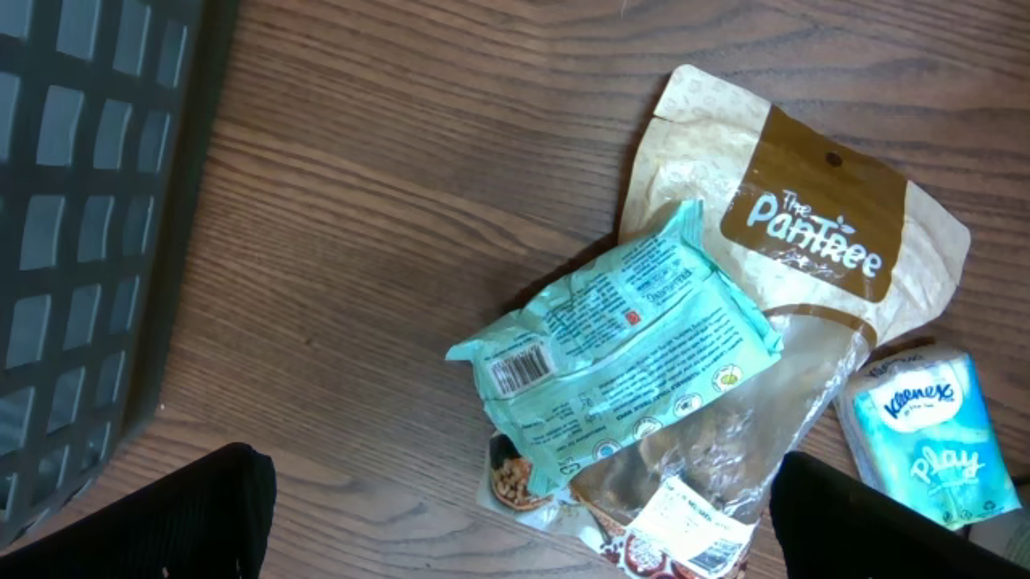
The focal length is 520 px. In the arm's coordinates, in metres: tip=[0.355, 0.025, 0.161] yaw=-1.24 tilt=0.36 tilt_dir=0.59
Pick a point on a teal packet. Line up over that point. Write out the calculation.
Teal packet: pixel (641, 335)
Going straight down, the gripper lands at: (543, 335)
Gap right in the picture: about 0.040 m
Gap up in the picture: about 0.003 m
Picture right, in the arm's axes = (cos(yaw), sin(yaw)) = (cos(-1.24), sin(-1.24)) = (0.325, -0.946)
Picture up, in the arm's axes = (-sin(yaw), cos(yaw)) = (0.946, 0.325)
Move = gap right * picture right + gap up * picture up = 0.040 * (0.325, -0.946) + 0.003 * (0.946, 0.325) = (0.016, -0.037) m
Goal = tip + move = (0.355, 0.025) + (0.016, -0.037) = (0.371, -0.012) m
Distance to move = sqrt(0.016^2 + (-0.037)^2) = 0.040 m
Lined up before the move (within 0.02 m)? 0.040 >= 0.02, so no
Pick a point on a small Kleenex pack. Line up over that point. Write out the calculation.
Small Kleenex pack: pixel (910, 402)
Going straight down, the gripper lands at: (543, 335)
Gap right in the picture: about 0.157 m
Gap up in the picture: about -0.026 m
Picture right, in the arm's axes = (cos(yaw), sin(yaw)) = (cos(-1.24), sin(-1.24)) = (0.325, -0.946)
Picture up, in the arm's axes = (-sin(yaw), cos(yaw)) = (0.946, 0.325)
Move = gap right * picture right + gap up * picture up = 0.157 * (0.325, -0.946) + (-0.026) * (0.946, 0.325) = (0.026, -0.157) m
Goal = tip + move = (0.355, 0.025) + (0.026, -0.157) = (0.381, -0.132) m
Distance to move = sqrt(0.026^2 + (-0.157)^2) = 0.159 m
Lined up before the move (within 0.02 m)? 0.159 >= 0.02, so no
